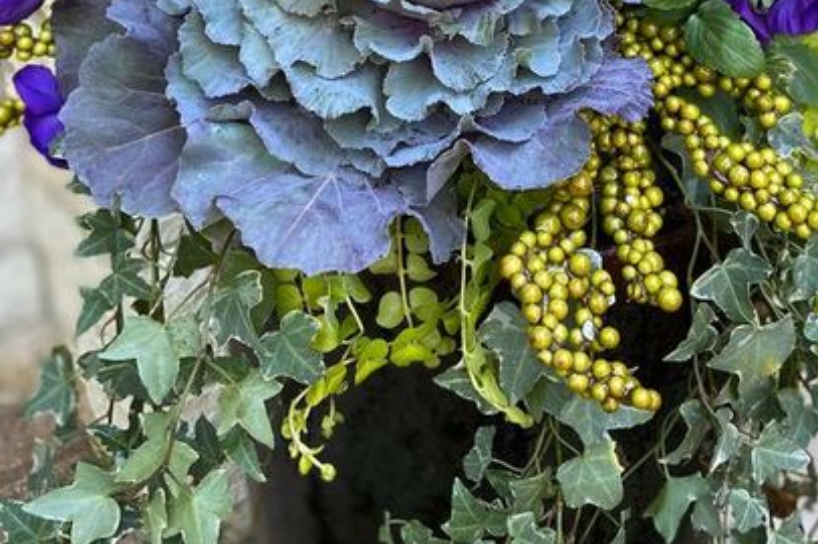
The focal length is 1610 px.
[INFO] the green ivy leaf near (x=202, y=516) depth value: 0.747 m
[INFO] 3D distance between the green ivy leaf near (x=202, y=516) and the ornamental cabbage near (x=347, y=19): 0.244 m
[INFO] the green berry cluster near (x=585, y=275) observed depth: 0.776 m
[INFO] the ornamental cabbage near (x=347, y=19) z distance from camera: 0.786 m
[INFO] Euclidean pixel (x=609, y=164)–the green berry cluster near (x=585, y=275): 0.075 m
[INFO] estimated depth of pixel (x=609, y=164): 0.831 m
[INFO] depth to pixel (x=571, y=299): 0.785 m
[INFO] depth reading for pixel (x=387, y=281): 0.832 m
